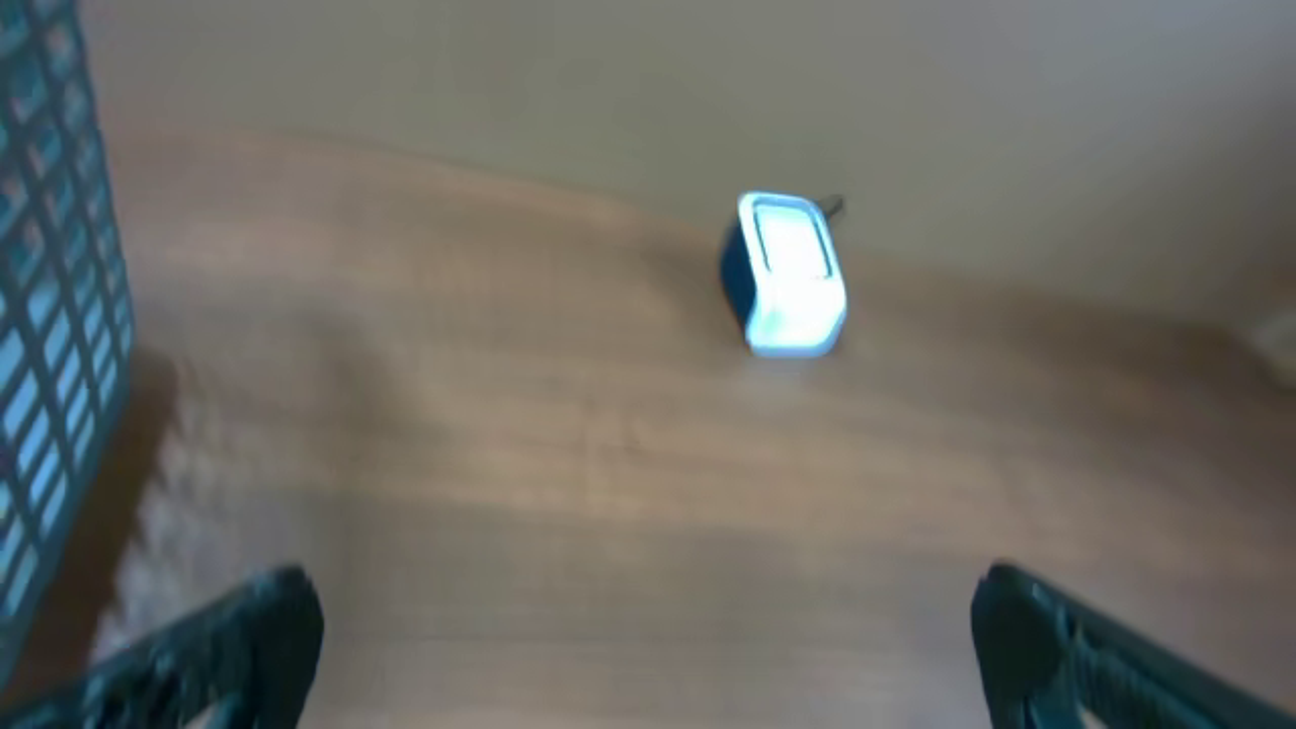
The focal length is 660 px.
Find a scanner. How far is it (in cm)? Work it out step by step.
Position in the image: (788, 274)
Edges: (783, 195), (783, 355)
Size in the image = 355 - 195 = 160 px
True size ≈ 14.7 cm
Depth = focal length × true size / size in the image = 660 × 14.7 / 160 = 60.6 cm
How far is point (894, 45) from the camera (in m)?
0.597
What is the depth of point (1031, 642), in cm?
8.1
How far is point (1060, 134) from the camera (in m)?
0.675
